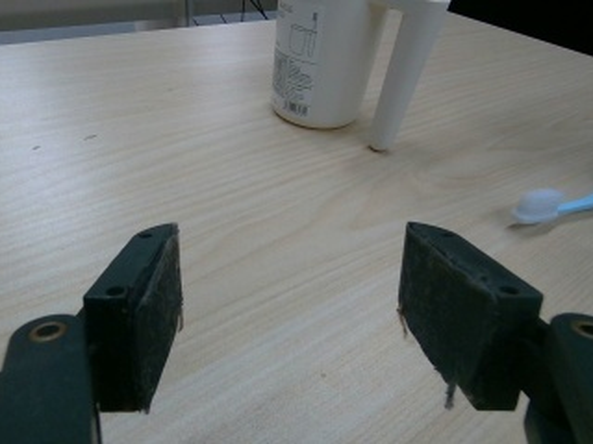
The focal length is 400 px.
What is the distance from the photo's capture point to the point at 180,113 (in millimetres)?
293

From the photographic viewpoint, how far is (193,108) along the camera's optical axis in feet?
0.99

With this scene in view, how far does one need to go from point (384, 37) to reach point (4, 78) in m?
0.42

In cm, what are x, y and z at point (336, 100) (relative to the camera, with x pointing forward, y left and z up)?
(27.8, -2.7, 8.3)

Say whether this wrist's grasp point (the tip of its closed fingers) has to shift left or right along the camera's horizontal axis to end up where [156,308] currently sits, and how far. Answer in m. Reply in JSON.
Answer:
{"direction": "left", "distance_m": 0.027}

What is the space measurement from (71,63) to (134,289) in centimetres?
35.5

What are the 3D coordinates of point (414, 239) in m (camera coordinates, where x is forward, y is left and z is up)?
(0.097, -0.027, -0.004)

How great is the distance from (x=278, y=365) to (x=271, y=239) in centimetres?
6.9

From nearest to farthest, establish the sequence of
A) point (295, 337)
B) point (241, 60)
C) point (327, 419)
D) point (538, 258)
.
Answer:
point (327, 419) < point (295, 337) < point (538, 258) < point (241, 60)

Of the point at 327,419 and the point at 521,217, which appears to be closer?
the point at 327,419

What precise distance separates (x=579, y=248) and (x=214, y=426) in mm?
213

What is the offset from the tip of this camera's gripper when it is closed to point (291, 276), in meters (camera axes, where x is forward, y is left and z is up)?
(0.072, 0.001, -0.018)

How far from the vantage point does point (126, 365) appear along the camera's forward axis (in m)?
0.07

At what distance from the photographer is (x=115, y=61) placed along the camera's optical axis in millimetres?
354

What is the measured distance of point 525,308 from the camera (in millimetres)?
71

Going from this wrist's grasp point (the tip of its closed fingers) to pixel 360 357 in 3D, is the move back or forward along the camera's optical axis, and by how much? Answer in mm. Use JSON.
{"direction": "forward", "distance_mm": 45}

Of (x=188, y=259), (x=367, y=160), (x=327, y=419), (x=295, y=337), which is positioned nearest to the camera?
(x=327, y=419)

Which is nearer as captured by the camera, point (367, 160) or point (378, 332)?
point (378, 332)

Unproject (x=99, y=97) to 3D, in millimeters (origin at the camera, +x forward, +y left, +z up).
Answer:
(297, 153, 97)

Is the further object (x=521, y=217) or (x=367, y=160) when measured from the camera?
(x=367, y=160)

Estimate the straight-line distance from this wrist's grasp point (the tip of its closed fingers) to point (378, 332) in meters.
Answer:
0.08

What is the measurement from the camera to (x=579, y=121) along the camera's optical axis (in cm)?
37.4

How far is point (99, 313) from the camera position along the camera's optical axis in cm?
6.5

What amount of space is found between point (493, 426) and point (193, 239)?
0.14m

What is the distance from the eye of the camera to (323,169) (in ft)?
0.85

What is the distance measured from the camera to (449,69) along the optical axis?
0.45m

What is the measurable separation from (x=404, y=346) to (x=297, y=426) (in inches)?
2.22
